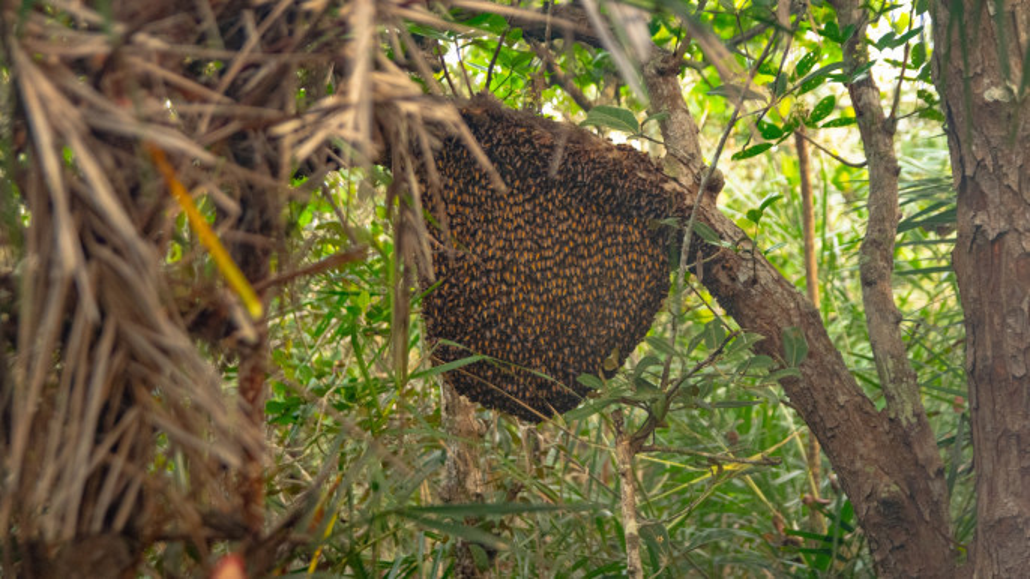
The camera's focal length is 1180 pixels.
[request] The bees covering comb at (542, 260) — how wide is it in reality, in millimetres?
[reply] approximately 411 mm
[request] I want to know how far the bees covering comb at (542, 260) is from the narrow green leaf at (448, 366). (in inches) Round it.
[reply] approximately 11 in
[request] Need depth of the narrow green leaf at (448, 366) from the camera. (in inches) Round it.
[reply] approximately 76 in
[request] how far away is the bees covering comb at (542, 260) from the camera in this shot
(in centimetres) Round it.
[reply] approximately 208 cm
